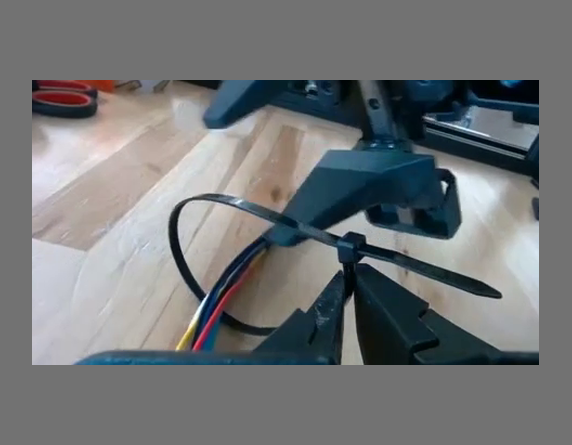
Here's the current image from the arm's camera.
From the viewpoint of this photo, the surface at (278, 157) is 0.327 m away.
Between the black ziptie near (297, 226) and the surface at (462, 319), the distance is 0.131 m.
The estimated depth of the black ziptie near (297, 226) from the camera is 0.129 m.
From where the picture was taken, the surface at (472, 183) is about 0.383 m away.
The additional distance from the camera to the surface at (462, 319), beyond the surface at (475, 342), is 0.138 m.
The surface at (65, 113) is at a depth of 0.298 m.
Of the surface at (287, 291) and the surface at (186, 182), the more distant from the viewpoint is the surface at (186, 182).
